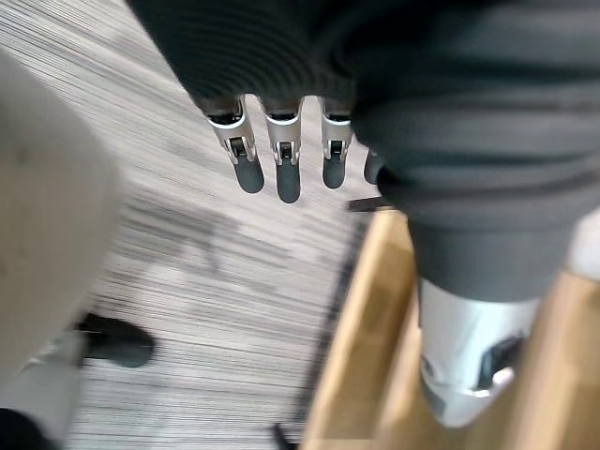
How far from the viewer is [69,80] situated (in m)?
0.446

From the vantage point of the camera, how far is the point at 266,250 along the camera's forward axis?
0.610 m

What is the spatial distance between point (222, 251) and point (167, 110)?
0.276 metres

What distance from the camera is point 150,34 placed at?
0.062 metres

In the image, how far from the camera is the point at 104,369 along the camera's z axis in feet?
1.591

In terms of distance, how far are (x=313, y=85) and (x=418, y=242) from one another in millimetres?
51

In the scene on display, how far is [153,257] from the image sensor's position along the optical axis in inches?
20.09

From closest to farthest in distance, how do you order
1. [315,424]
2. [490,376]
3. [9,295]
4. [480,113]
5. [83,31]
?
[480,113], [490,376], [9,295], [83,31], [315,424]

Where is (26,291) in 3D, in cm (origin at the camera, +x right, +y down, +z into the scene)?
(-13.6, 2.8, 13.6)

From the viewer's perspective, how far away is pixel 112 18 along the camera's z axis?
1.530ft

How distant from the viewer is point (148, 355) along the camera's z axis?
19.81 inches

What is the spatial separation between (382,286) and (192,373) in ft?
1.388

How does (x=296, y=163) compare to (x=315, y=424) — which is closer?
(x=296, y=163)

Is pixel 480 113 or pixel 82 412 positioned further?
pixel 82 412

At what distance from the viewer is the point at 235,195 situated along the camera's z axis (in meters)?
0.572

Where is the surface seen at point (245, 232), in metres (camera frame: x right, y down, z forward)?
(-0.131, -0.001, 0.585)

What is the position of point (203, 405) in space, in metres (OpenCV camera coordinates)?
(-0.210, 0.347, 0.566)

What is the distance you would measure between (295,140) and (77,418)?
2.007 ft

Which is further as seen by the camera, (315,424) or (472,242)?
(315,424)

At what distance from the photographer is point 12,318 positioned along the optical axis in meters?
0.130

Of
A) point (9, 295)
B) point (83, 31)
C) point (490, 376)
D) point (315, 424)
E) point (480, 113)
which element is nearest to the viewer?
point (480, 113)

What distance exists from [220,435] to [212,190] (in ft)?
1.649

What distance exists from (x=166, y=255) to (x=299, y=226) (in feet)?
0.904
